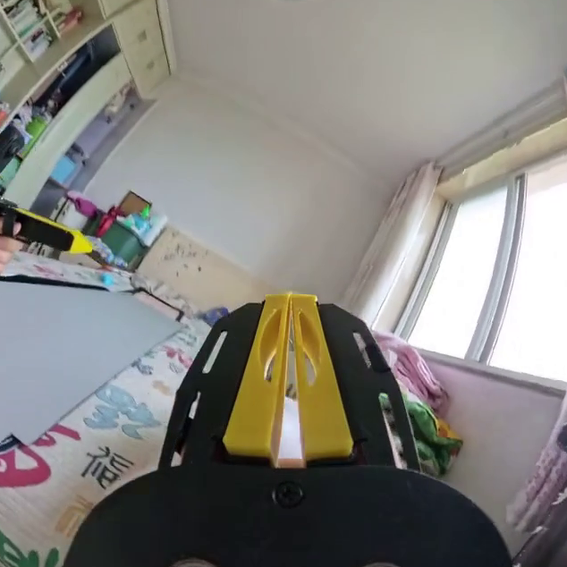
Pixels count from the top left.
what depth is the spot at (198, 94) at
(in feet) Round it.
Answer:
10
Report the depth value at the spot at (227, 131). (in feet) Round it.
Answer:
10
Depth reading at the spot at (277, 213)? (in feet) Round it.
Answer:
10
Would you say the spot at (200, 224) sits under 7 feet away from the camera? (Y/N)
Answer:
N
